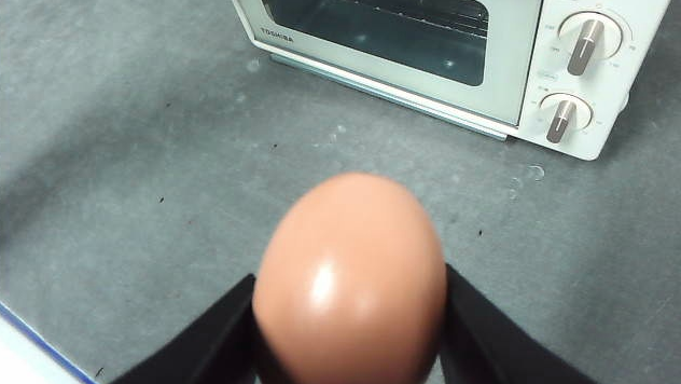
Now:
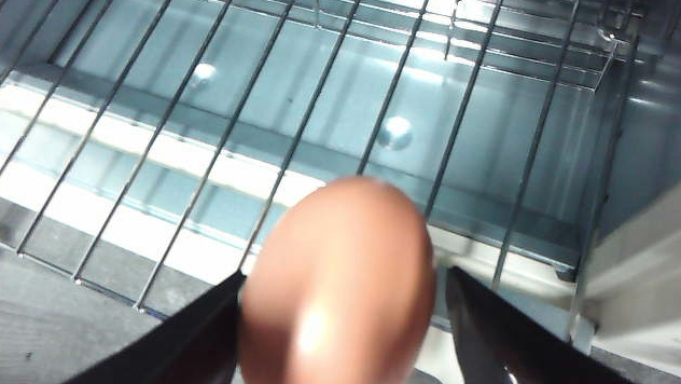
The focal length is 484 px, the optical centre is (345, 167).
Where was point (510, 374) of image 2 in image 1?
on the gripper
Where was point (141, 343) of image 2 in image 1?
on the gripper
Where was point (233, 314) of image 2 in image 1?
on the gripper
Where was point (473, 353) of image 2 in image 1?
on the gripper
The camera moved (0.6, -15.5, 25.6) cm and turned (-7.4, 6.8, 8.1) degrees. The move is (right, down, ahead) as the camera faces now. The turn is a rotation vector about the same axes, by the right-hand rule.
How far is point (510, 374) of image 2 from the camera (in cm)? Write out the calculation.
In image 1: it moves with the camera, so can't triangulate
Depth by eye ≈ 8.5 cm
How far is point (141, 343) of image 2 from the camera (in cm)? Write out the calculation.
In image 1: it moves with the camera, so can't triangulate
Depth by eye ≈ 8.5 cm
